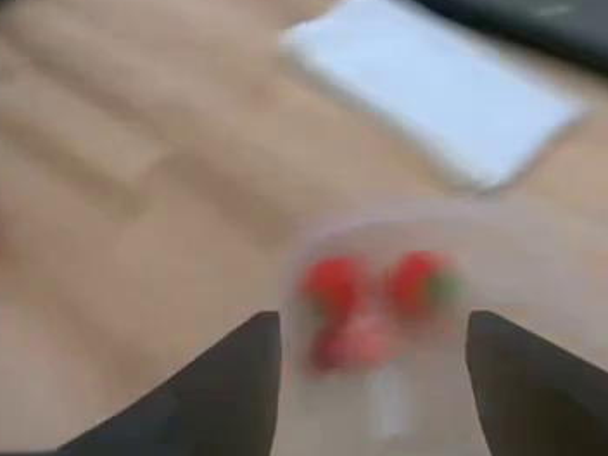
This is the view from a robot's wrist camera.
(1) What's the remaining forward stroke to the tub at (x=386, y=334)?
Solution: 19.8 cm
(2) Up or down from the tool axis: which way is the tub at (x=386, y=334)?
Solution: down
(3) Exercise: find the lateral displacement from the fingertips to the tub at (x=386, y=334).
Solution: 2.3 cm to the right
